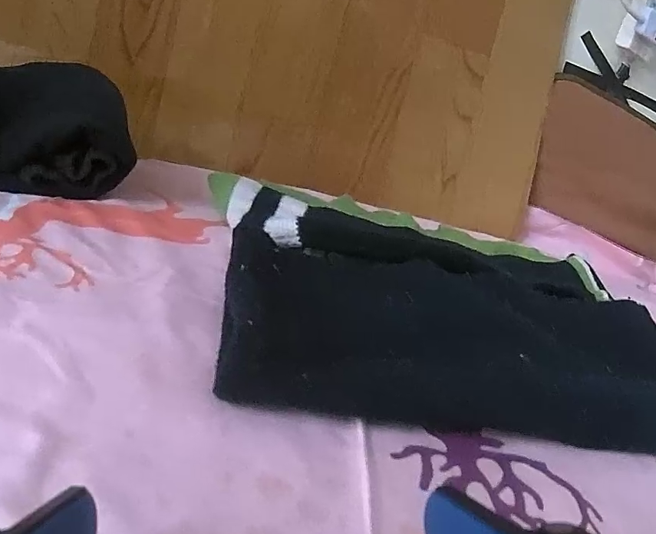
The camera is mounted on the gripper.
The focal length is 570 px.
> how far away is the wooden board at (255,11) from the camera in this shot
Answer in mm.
561 millimetres
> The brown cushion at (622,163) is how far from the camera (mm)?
685 millimetres
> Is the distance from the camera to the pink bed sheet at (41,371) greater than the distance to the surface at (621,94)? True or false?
false
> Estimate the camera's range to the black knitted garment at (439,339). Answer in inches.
11.1 inches
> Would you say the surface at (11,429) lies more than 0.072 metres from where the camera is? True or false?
true
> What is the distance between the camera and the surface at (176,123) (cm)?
59.3 centimetres
